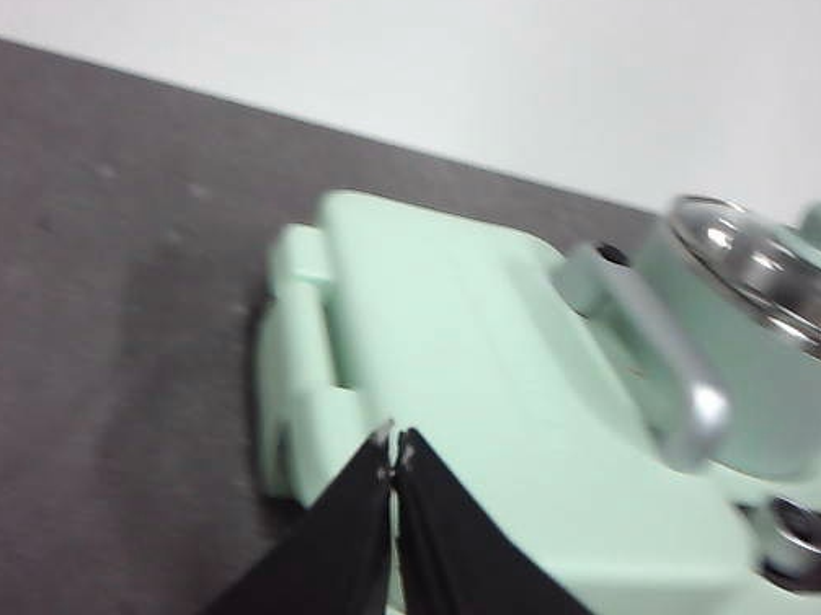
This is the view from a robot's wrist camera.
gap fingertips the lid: 36.5 centimetres.
